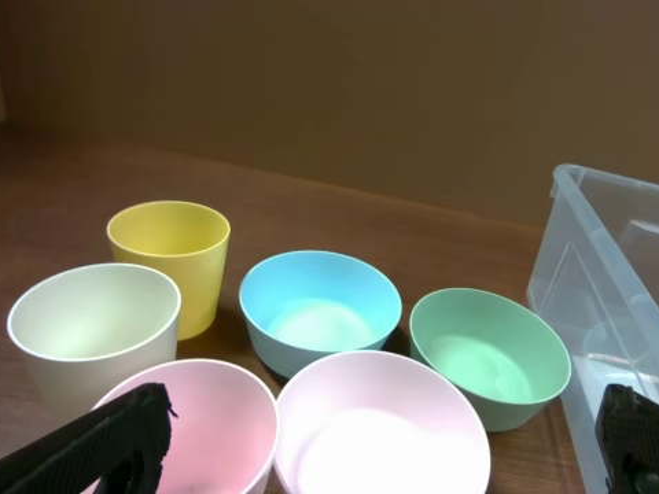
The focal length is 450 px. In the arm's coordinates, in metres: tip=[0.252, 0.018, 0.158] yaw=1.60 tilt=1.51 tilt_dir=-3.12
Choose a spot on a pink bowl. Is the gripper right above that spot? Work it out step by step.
Pink bowl: at (225, 426)
Spot straight below the gripper: below the picture
Error right in the picture: about -0.057 m
Error up in the picture: about 0.080 m
Picture right, in the arm's axes = (cos(yaw), sin(yaw)) = (cos(1.60), sin(1.60)) = (-0.029, 1.000)
Picture up, in the arm's axes = (-sin(yaw), cos(yaw)) = (-1.000, -0.029)
Move = error right * picture right + error up * picture up = -0.057 * (-0.029, 1.000) + 0.080 * (-1.000, -0.029) = (-0.078, -0.059) m
Target = tip + move = (0.252, 0.018) + (-0.078, -0.059) = (0.174, -0.041) m
Distance to move = sqrt((-0.078)^2 + (-0.059)^2) = 0.098 m
Lined up (within 0.02 m)? 0.098 >= 0.02, so no
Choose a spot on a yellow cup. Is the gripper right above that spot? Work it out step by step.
Yellow cup: at (168, 233)
Spot straight below the gripper: below the picture
Error right in the picture: about -0.146 m
Error up in the picture: about 0.228 m
Picture right, in the arm's axes = (cos(yaw), sin(yaw)) = (cos(1.60), sin(1.60)) = (-0.029, 1.000)
Picture up, in the arm's axes = (-sin(yaw), cos(yaw)) = (-1.000, -0.029)
Move = error right * picture right + error up * picture up = -0.146 * (-0.029, 1.000) + 0.228 * (-1.000, -0.029) = (-0.224, -0.153) m
Target = tip + move = (0.252, 0.018) + (-0.224, -0.153) = (0.028, -0.135) m
Distance to move = sqrt((-0.224)^2 + (-0.153)^2) = 0.271 m
Lined up (within 0.02 m)? 0.271 >= 0.02, so no
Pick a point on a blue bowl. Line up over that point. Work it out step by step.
Blue bowl: at (320, 301)
Spot straight below the gripper: below the picture
Error right in the picture: about -0.026 m
Error up in the picture: about 0.247 m
Picture right, in the arm's axes = (cos(yaw), sin(yaw)) = (cos(1.60), sin(1.60)) = (-0.029, 1.000)
Picture up, in the arm's axes = (-sin(yaw), cos(yaw)) = (-1.000, -0.029)
Move = error right * picture right + error up * picture up = -0.026 * (-0.029, 1.000) + 0.247 * (-1.000, -0.029) = (-0.246, -0.033) m
Target = tip + move = (0.252, 0.018) + (-0.246, -0.033) = (0.006, -0.015) m
Distance to move = sqrt((-0.246)^2 + (-0.033)^2) = 0.248 m
Lined up already (within 0.02 m)? 0.248 >= 0.02, so no
